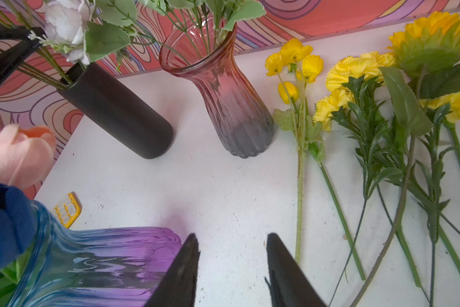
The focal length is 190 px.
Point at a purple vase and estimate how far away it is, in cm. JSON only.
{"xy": [241, 118], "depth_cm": 29.7}
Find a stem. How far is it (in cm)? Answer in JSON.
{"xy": [324, 172], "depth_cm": 30.3}
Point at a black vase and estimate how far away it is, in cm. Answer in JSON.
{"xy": [105, 100], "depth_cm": 34.5}
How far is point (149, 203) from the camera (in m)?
0.406
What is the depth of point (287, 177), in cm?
32.7
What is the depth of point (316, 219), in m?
0.282
